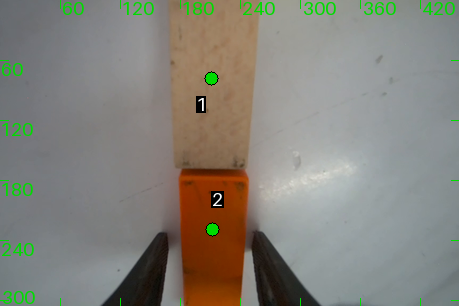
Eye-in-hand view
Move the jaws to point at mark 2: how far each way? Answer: right by 0.1 centimeters; up by 2.3 centimeters
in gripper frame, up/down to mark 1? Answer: up by 7.9 centimeters
